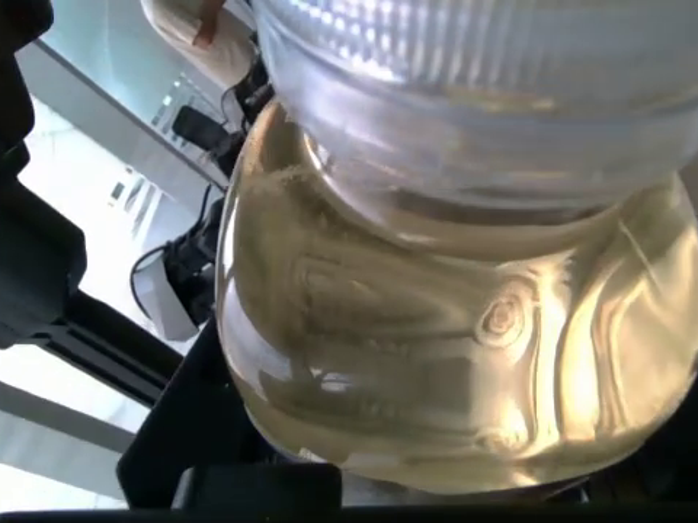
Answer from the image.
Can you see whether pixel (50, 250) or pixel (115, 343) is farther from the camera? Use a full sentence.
Comparing how far pixel (50, 250) and pixel (115, 343) are from the camera, the farther is pixel (115, 343).
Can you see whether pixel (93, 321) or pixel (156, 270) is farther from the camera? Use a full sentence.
Comparing how far pixel (93, 321) and pixel (156, 270) are from the camera, the farther is pixel (156, 270).
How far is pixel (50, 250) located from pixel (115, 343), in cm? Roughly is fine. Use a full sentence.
The 3D distance between pixel (50, 250) and pixel (115, 343) comes to 8 centimeters.
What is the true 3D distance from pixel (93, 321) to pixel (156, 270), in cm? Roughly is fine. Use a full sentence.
The vector from pixel (93, 321) to pixel (156, 270) has a length of 42 centimeters.
